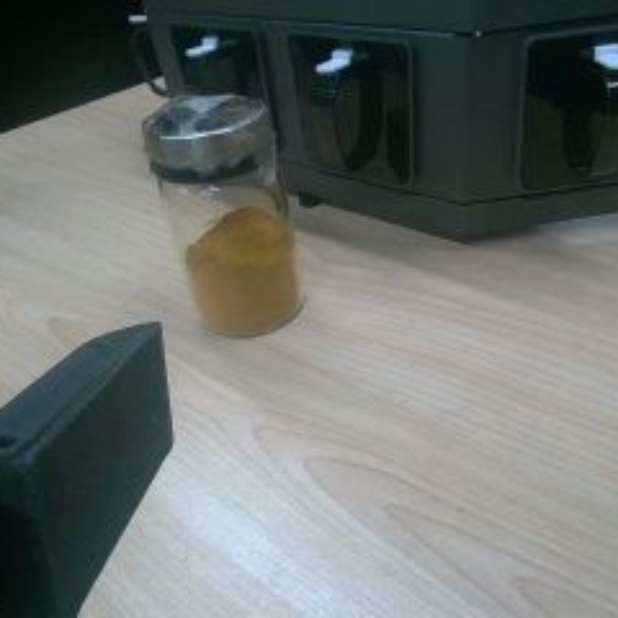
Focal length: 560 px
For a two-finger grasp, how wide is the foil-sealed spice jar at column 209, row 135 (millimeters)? Around 54 mm.
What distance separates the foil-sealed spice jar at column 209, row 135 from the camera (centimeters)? Around 22.8 cm.
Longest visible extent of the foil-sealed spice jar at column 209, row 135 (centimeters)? Around 11.5 cm.
